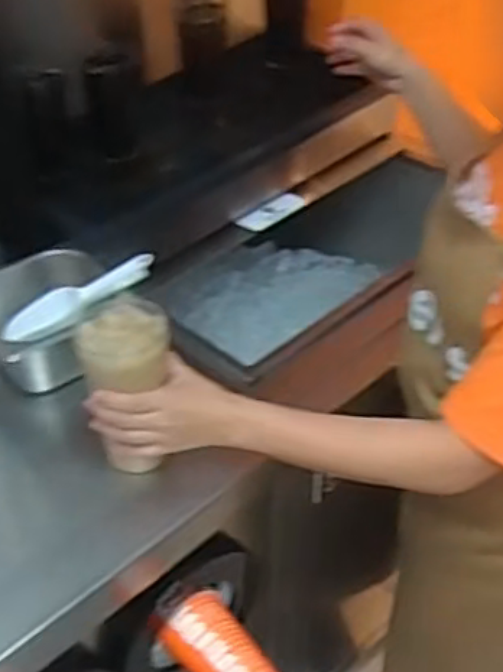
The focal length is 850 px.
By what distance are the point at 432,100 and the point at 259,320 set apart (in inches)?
16.77

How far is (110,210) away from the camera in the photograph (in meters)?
1.134

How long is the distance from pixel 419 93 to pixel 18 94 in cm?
50.1

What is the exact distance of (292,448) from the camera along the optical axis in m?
0.793

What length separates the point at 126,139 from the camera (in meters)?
1.128

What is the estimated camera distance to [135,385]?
2.534ft

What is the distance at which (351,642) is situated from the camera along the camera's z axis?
1.516 m

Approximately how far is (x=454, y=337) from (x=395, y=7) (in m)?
0.788

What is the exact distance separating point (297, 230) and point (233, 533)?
2.046 feet

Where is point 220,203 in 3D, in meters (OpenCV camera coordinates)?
(-0.045, -0.174, 1.171)

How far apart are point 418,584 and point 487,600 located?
9.6 cm

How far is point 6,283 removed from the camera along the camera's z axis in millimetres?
974

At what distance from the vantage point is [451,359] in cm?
85.8

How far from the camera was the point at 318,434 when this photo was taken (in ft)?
2.590

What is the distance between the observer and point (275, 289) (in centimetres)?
139.0

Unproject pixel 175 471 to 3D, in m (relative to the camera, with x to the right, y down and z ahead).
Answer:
(-0.079, 0.143, 0.868)

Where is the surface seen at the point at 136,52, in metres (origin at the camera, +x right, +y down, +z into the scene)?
(-0.177, -0.419, 1.318)
